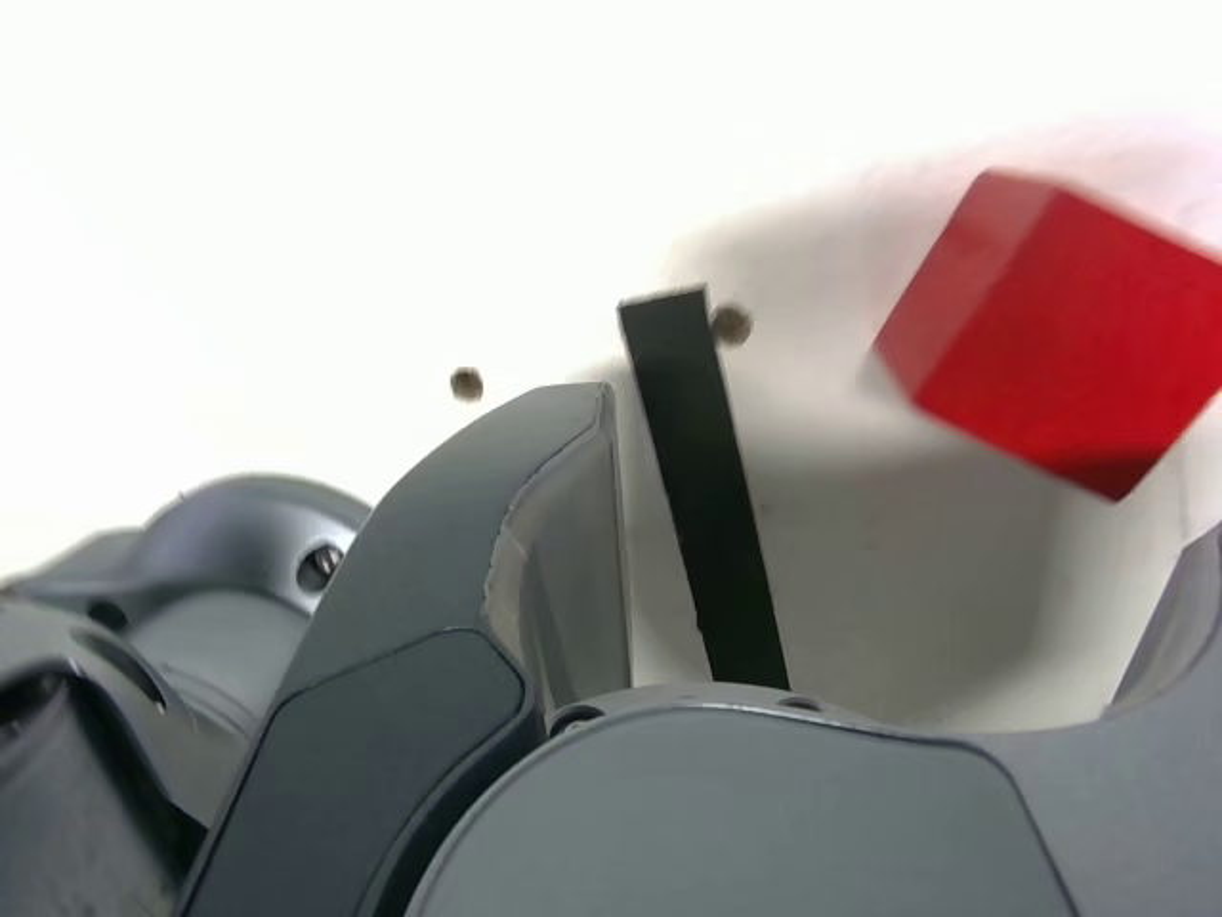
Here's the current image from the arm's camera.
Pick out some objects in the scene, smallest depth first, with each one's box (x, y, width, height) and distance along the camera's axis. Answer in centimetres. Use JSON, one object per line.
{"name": "red cube", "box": [874, 172, 348, 327], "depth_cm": 11.5}
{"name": "black rectangular strip", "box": [619, 288, 170, 402], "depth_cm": 16.9}

